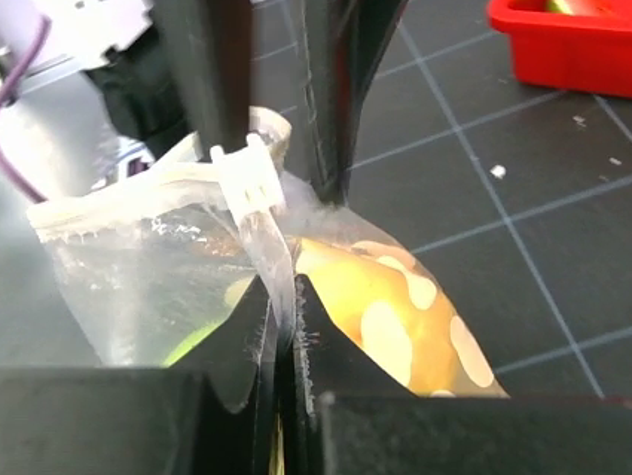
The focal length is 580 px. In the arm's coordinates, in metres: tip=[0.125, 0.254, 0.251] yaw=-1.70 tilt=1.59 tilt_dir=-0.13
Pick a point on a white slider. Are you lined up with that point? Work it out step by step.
White slider: at (250, 182)
Where the gripper would land if lowered vertically: (281, 288)
Gap right in the picture ≈ 0.002 m
Gap up in the picture ≈ 0.011 m
Picture right, in the arm's axes = (cos(yaw), sin(yaw)) = (cos(-1.70), sin(-1.70)) = (-0.129, -0.992)
Picture up, in the arm's axes = (-sin(yaw), cos(yaw)) = (0.992, -0.129)
Move = gap right × picture right + gap up × picture up = 0.002 × (-0.129, -0.992) + 0.011 × (0.992, -0.129) = (0.011, -0.003) m
Goal = tip + move = (0.125, 0.254) + (0.011, -0.003) = (0.136, 0.251) m
Length of the move = √(0.011² + (-0.003)²) = 0.011 m
Lined up (within 0.02 m)? 0.011 < 0.02, so yes
